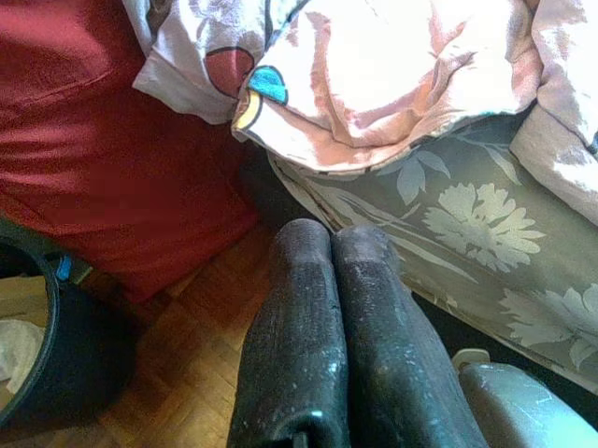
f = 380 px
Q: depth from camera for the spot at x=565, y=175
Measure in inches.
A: 12.9 in
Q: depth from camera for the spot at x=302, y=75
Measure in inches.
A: 15.9 in
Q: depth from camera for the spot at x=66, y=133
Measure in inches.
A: 17.9 in
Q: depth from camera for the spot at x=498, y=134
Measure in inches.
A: 14.4 in
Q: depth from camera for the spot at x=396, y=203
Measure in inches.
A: 16.5 in
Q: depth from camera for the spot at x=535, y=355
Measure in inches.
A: 18.6 in
